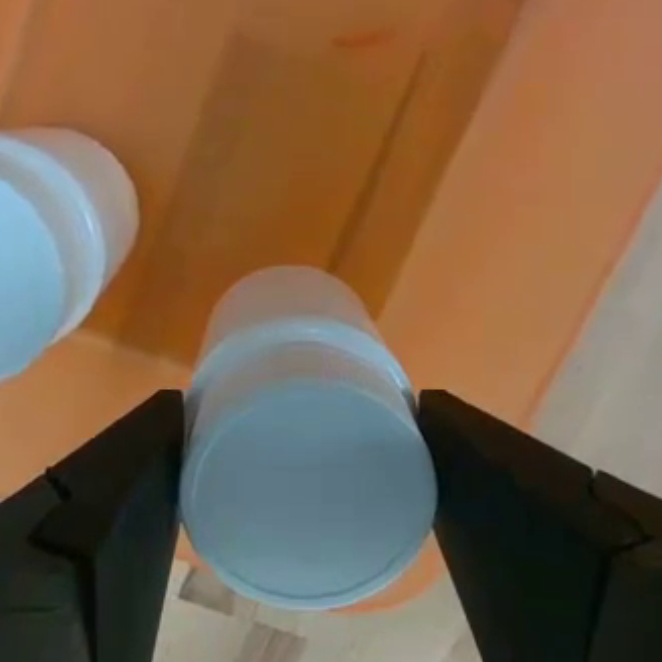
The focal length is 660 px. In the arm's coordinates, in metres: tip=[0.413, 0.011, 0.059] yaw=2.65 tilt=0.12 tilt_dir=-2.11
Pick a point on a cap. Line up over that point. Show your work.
Cap: pixel (307, 368)
Spot straight below the gripper: (316, 428)
Error right in the picture ≈ -0.003 m
Error up in the picture ≈ 0.013 m
Picture right, in the arm's axes = (cos(yaw), sin(yaw)) = (cos(2.65), sin(2.65)) = (-0.882, 0.472)
Picture up, in the arm's axes = (-sin(yaw), cos(yaw)) = (-0.472, -0.882)
Move = error right × picture right + error up × picture up = -0.003 × (-0.882, 0.472) + 0.013 × (-0.472, -0.882) = (-0.003, -0.013) m
Target = tip + move = (0.413, 0.011) + (-0.003, -0.013) = (0.410, -0.002) m
Distance to move = √((-0.003)² + (-0.013)²) = 0.013 m
Lined up to begin with (within 0.02 m)? 0.013 < 0.02, so yes
